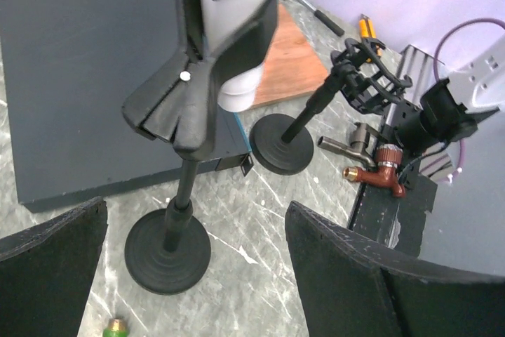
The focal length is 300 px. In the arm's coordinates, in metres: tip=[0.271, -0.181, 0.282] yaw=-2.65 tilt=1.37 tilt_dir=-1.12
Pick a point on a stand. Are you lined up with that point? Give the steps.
Stand: pixel (179, 260)
Spot straight below the gripper: (165, 277)
Gap right in the image: about 0.016 m
Gap up in the image: about 0.021 m
Image right, in the arm's axes = (cos(yaw), sin(yaw)) = (cos(-2.65), sin(-2.65)) = (-0.882, -0.472)
Image up, in the arm's axes = (-sin(yaw), cos(yaw)) = (0.472, -0.882)
Move = gap right * image right + gap up * image up = 0.016 * (-0.882, -0.472) + 0.021 * (0.472, -0.882) = (-0.004, -0.026) m
Target = tip + move = (0.271, -0.181) + (-0.004, -0.026) = (0.267, -0.207) m
Distance to move = sqrt((-0.004)^2 + (-0.026)^2) = 0.026 m
Lined up (within 0.02 m)? 0.026 >= 0.02, so no
